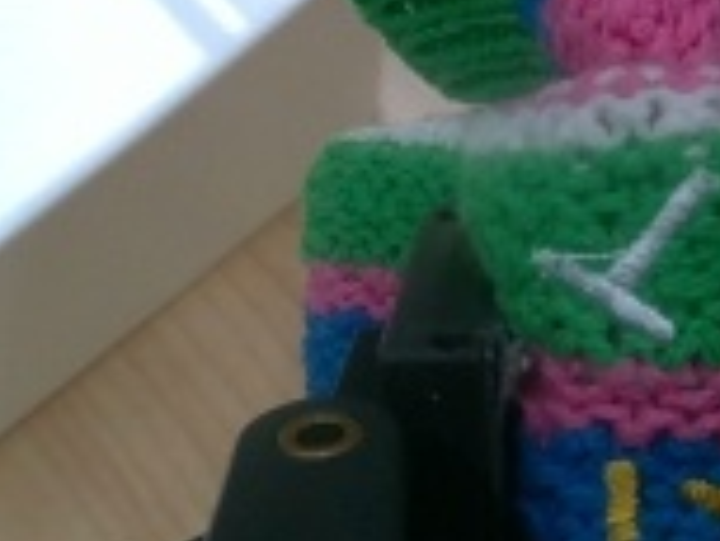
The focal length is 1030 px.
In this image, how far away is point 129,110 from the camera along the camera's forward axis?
288 mm

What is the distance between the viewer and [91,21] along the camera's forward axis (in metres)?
0.30

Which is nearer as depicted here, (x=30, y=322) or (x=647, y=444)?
(x=647, y=444)

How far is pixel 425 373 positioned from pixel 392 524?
0.048 ft

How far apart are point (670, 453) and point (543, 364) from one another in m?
0.01

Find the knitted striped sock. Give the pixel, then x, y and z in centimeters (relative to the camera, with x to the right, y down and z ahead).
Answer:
(675,373), at (2.3, 0.8, 7.3)

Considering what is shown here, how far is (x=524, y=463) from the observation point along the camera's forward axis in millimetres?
78

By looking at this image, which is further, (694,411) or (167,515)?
(167,515)

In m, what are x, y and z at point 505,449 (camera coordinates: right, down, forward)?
(0.011, 0.014, 0.078)

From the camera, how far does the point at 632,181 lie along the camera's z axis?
0.07m

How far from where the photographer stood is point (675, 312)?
0.239 ft

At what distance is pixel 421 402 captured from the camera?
0.247 ft

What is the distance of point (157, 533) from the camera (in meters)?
0.25

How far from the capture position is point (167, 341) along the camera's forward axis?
26.3 centimetres

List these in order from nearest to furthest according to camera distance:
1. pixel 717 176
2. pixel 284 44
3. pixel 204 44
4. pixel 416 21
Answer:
pixel 717 176 → pixel 416 21 → pixel 284 44 → pixel 204 44

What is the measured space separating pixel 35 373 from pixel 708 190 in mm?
197

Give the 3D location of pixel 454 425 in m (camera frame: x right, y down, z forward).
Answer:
(0.007, 0.011, 0.075)
